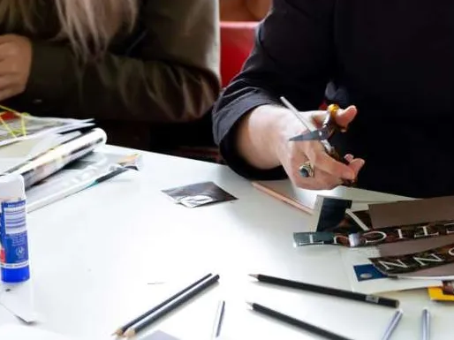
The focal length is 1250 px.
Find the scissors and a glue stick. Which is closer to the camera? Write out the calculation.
Scissors: at (318, 136), depth ≈ 151.8 cm
Glue stick: at (11, 228), depth ≈ 132.3 cm
Depths: 132.3 < 151.8
Closer: glue stick
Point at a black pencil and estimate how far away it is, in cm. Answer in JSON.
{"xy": [328, 290], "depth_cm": 132.8}
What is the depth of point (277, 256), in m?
1.428
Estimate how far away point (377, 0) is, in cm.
176.8
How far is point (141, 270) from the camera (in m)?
1.379
